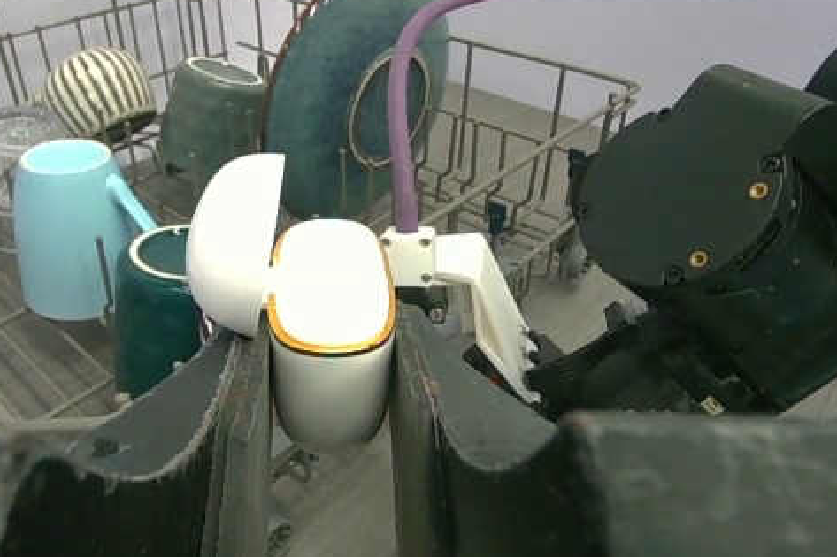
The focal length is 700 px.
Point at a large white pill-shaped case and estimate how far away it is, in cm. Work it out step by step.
Location: (321, 282)
Endpoints: (219, 171), (384, 412)
Size in the image = √((384 − 219)² + (412 − 171)²) = 292 px
Physical size ≈ 5.5 cm
Depth = focal length × physical size / size in the image = 700 × 5.5 / 292 = 13.2 cm
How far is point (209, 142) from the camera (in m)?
0.598
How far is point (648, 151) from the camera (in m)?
0.194
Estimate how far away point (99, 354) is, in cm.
48.9
